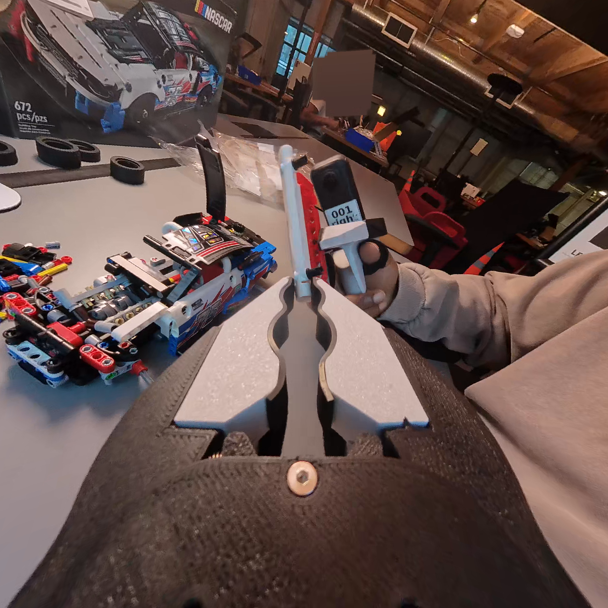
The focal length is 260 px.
**Is the gap between the camera and the spot at pixel (509, 292) smaller than 60 centimetres?
(1) No (2) Yes**
2

**distance from the spot at pixel (498, 120) to the spot at pixel (509, 292)?
(1) 680.4 centimetres (2) 458.3 centimetres (3) 308.7 centimetres (4) 207.9 centimetres**
1

**Find the distance between the spot at pixel (592, 424) and the camera.
(1) 42.9 centimetres (2) 30.2 centimetres (3) 61.1 centimetres (4) 21.3 centimetres**
4

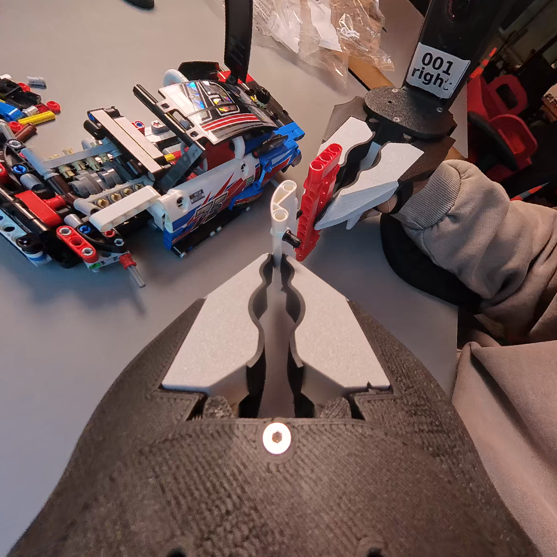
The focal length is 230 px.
**Is the gap between the camera and the spot at pixel (129, 41) smaller than 50 centimetres?
(1) No (2) Yes**
2

**distance from the spot at pixel (291, 276) to the spot at pixel (93, 105)?
(1) 3.6 centimetres (2) 6.7 centimetres (3) 12.6 centimetres (4) 23.6 centimetres**
4

**Find the distance between the spot at pixel (291, 276) and the camera.
(1) 11.1 centimetres (2) 45.2 centimetres (3) 17.8 centimetres (4) 28.3 centimetres**
1

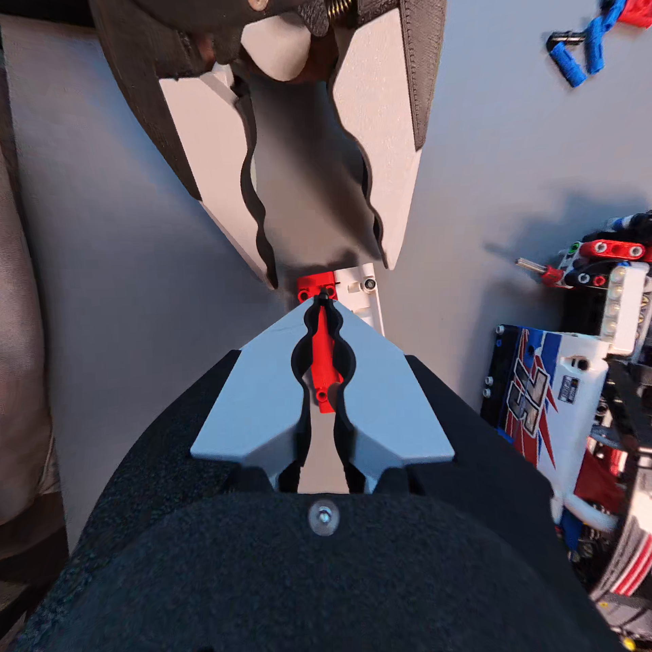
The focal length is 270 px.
**Is the gap between the camera and the spot at pixel (187, 398) smaller than 14 centimetres?
(1) Yes (2) No**
1

**distance from the spot at pixel (47, 150) to the spot at pixel (208, 497)?
(1) 8.6 centimetres (2) 14.6 centimetres (3) 24.7 centimetres**
3

**Find the distance between the spot at pixel (543, 93) and the camera.
(1) 9.1 centimetres (2) 15.0 centimetres (3) 5.5 centimetres (4) 24.9 centimetres**
2

